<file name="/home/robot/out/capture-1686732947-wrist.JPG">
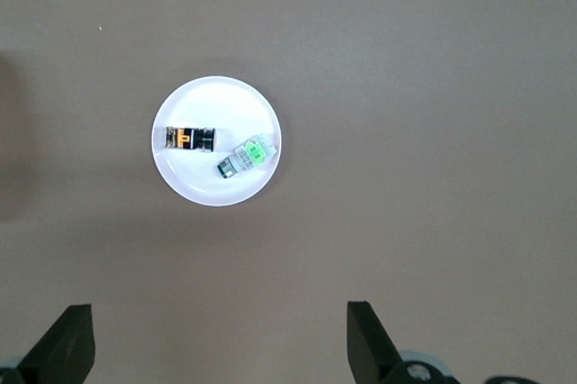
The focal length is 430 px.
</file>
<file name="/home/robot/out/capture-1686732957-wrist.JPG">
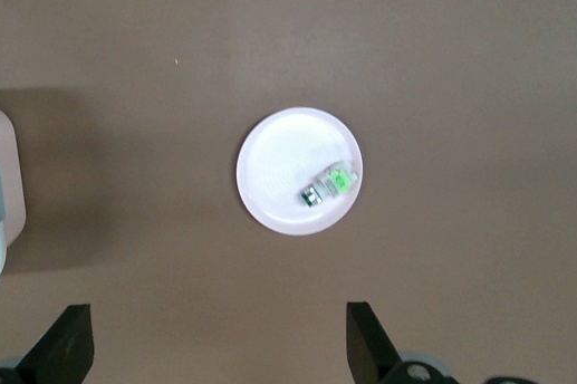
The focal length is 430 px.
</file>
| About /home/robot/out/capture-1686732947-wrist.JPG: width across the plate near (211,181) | 7.3 inches |
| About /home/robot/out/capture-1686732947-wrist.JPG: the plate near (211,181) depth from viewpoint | 24.8 inches |
